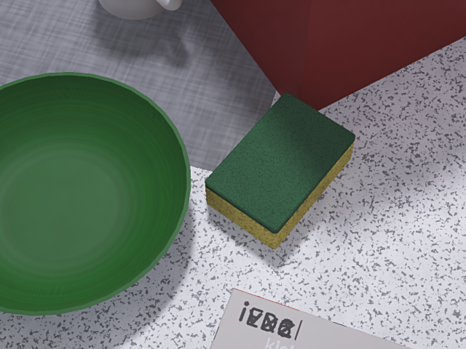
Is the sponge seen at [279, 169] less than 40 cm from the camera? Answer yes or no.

No.

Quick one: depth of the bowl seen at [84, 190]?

About 63.3 cm from the camera.

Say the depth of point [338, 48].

Estimated at 61.0 cm.

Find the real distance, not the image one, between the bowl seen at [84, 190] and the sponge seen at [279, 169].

Close to 14.6 cm.

